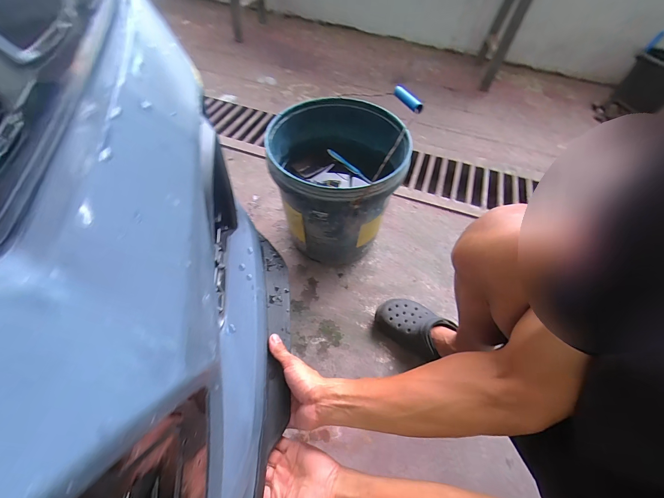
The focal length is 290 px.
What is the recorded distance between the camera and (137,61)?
239mm

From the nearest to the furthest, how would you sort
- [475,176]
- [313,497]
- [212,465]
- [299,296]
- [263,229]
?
[212,465] < [313,497] < [299,296] < [263,229] < [475,176]

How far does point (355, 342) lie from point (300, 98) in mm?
1169

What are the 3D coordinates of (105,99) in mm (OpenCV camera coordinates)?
(-158, -104, 203)

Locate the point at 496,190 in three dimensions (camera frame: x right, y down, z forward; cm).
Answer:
(60.3, -21.6, 107.1)

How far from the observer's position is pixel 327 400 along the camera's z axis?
408mm

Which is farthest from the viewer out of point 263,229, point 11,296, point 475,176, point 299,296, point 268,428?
point 475,176

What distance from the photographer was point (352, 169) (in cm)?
76.6

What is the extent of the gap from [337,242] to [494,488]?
0.603 m

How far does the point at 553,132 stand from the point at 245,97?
1.408m

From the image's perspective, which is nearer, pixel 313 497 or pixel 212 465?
pixel 212 465

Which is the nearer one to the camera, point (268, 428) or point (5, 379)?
point (5, 379)

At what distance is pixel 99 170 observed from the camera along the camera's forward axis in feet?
0.575

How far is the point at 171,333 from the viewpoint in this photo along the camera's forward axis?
0.548ft

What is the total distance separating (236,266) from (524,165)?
3.921 feet

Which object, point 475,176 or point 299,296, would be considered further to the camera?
point 475,176

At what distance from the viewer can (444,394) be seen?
336mm

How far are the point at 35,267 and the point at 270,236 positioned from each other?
73.8 centimetres

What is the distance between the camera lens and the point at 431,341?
2.133 feet

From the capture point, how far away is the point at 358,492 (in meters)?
0.358

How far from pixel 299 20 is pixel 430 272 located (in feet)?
7.003

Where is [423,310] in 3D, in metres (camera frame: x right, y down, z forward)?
(0.227, 0.152, 0.720)

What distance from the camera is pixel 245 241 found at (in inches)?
22.25
